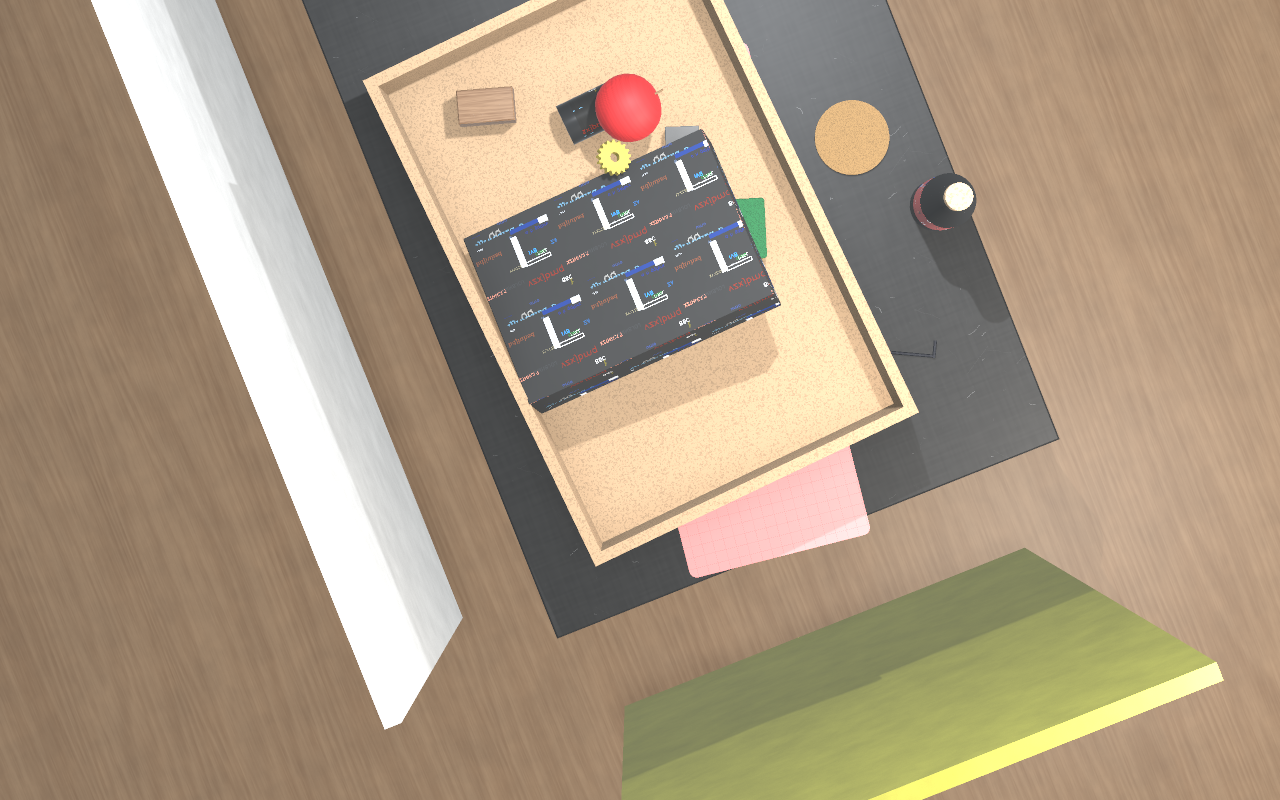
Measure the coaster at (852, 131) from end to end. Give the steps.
Physical span ≈ 8.5 cm
Edge pixels: (852, 100), (852, 174)
Span in the image = 174 − 100 = 74 px
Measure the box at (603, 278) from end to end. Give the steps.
Physical span ≈ 30.1 cm
Edge pixels: (498, 326), (742, 216)
Span in the image = √((742 − 498)² + (326 − 216)²) = 268 px
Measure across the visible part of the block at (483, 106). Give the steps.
Physical span ≈ 6.5 cm
Edge pixels: (457, 108), (514, 104)
Span in the image = √((514 − 457)² + (108 − 104)²) = 57 px
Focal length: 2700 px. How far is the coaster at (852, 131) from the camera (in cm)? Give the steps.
Depth = focal length × physical span / span in the image = 2700 × 8.5 / 74 = 310.1 cm
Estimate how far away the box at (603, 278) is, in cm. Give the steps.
Depth = focal length × physical span / span in the image = 2700 × 30.1 / 268 = 303.2 cm
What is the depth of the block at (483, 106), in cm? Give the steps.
Depth = focal length × physical span / span in the image = 2700 × 6.5 / 57 = 307.9 cm
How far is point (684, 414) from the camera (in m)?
3.126
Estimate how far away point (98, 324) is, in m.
4.049
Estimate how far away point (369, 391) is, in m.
4.018
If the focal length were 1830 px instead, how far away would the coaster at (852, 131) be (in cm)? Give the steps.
Depth = focal length × physical span / span in the image = 1830 × 8.5 / 74 = 210.2 cm
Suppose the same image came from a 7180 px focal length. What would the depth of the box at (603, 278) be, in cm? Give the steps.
Depth = focal length × physical span / span in the image = 7180 × 30.1 / 268 = 806.4 cm
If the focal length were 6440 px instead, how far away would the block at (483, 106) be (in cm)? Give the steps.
Depth = focal length × physical span / span in the image = 6440 × 6.5 / 57 = 734.4 cm
